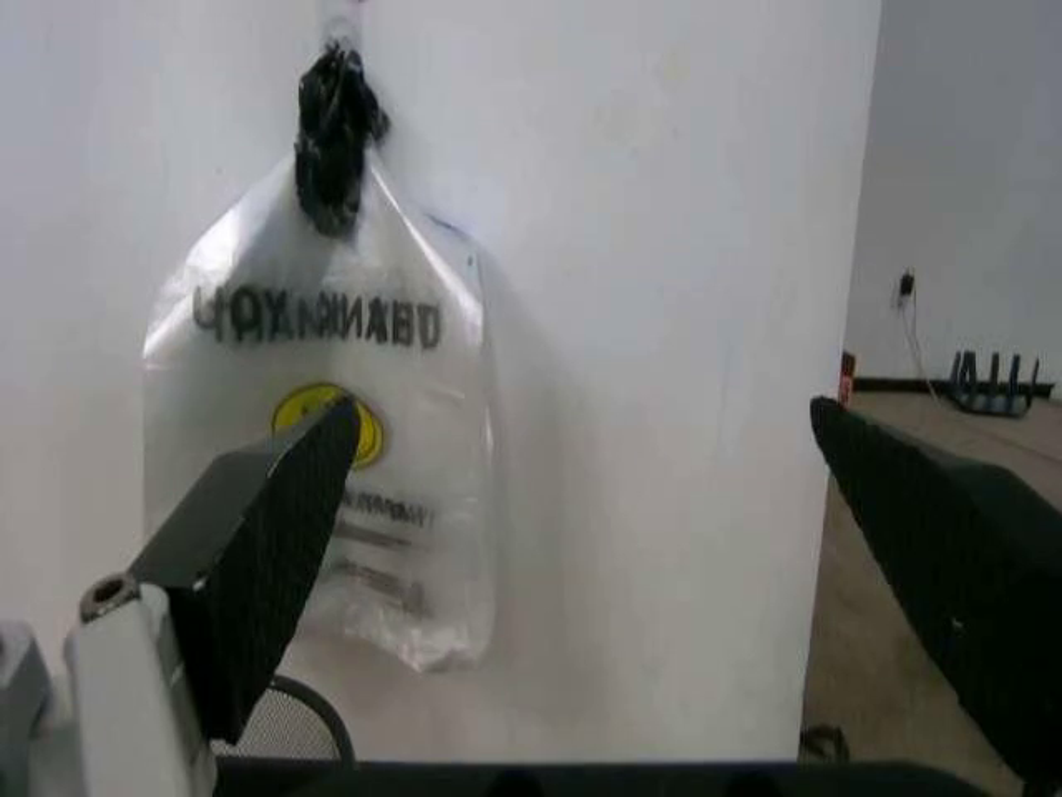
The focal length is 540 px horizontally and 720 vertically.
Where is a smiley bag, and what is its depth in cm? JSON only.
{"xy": [322, 291], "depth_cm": 52.5}
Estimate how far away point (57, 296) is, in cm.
54.9
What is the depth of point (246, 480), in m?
0.085
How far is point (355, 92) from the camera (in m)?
0.488
